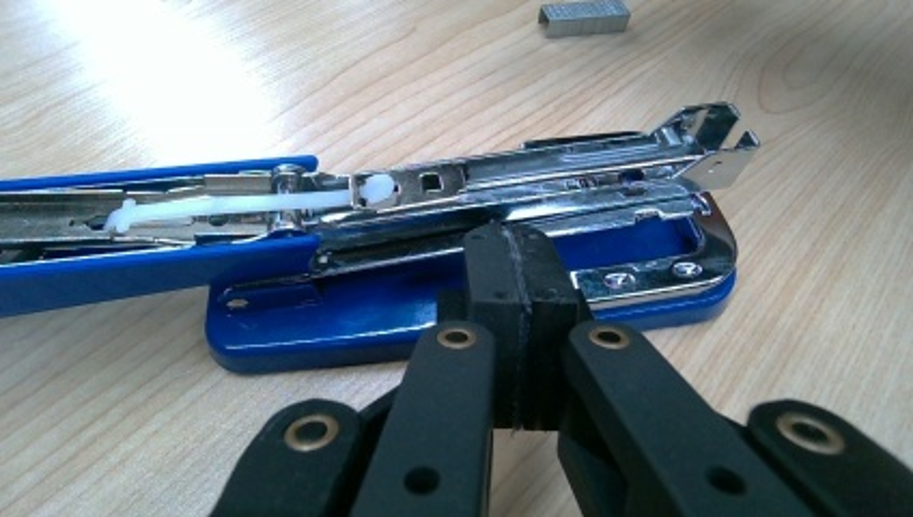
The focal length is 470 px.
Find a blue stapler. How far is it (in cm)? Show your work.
Position in the image: (321, 253)
Endpoints: (372, 171), (393, 357)
Size in the image = √((393 − 372)² + (357 − 171)²) = 187 px
True size ≈ 4.3 cm
Distance from the camera = focal length × true size / size in the image = 470 × 4.3 / 187 = 10.8 cm
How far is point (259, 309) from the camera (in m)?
0.107
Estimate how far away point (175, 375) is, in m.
0.110
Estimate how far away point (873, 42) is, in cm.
19.8
